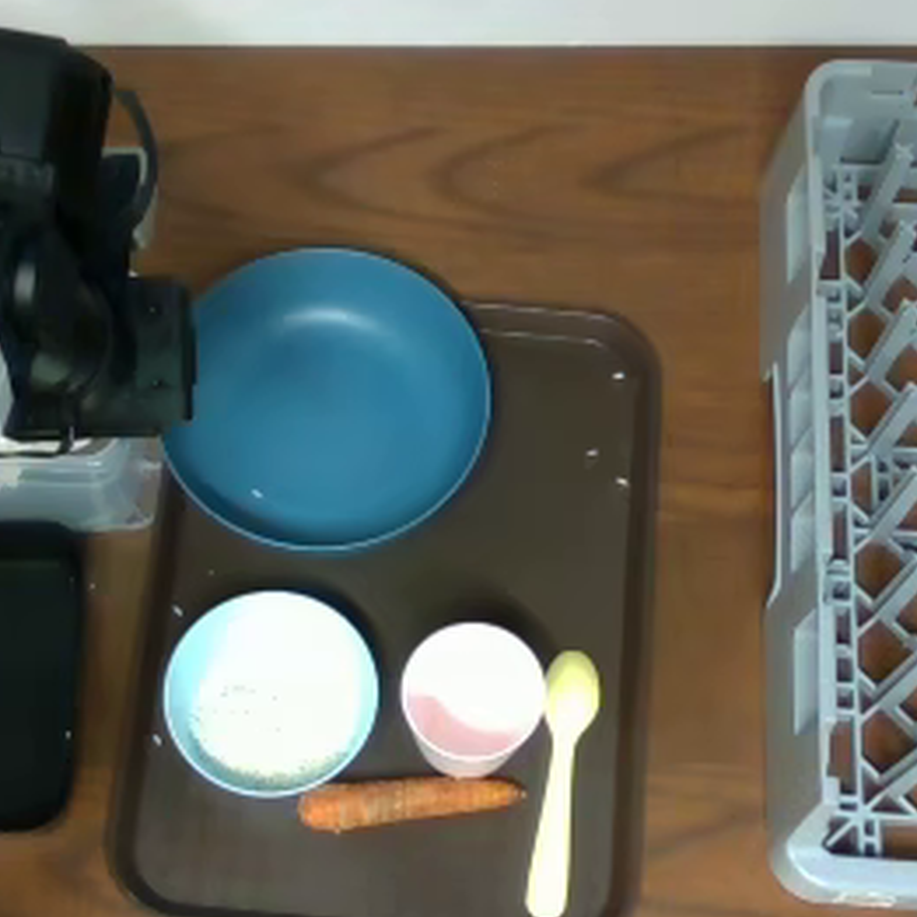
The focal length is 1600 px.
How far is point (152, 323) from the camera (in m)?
0.702
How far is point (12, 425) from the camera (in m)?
0.714
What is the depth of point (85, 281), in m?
0.661
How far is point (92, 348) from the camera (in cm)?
65.3
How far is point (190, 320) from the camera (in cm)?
70.1
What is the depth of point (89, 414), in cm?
70.6
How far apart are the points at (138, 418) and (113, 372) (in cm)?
2.7
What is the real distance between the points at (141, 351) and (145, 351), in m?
0.002
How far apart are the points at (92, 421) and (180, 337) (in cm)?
5.4
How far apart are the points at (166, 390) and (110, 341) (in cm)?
4.0
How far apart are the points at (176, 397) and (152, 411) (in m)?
0.013
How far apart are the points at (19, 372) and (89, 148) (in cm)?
11.4
